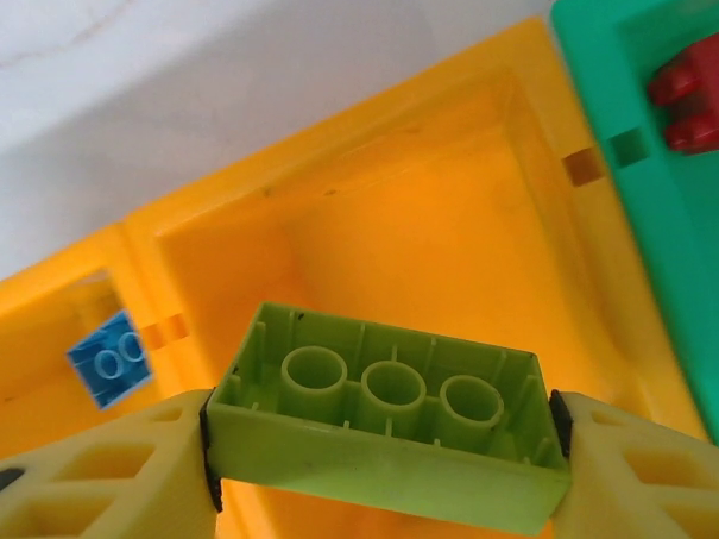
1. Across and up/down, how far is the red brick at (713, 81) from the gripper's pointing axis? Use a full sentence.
The sideways and vertical offset from the gripper's axis to the red brick at (713, 81) is 3.6 inches right and 2.2 inches up.
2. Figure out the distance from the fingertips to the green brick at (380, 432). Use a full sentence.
Measured at the fingertips, my distance to the green brick at (380, 432) is 0.5 inches.
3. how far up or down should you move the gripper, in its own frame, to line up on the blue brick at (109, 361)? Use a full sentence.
The up/down move of the end effector in its own frame that lines it up with the blue brick at (109, 361) is 2.4 inches down.
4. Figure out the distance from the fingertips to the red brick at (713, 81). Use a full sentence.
Measured at the fingertips, my distance to the red brick at (713, 81) is 5.1 inches.
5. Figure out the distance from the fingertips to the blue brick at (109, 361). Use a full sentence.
Measured at the fingertips, my distance to the blue brick at (109, 361) is 6.4 inches.
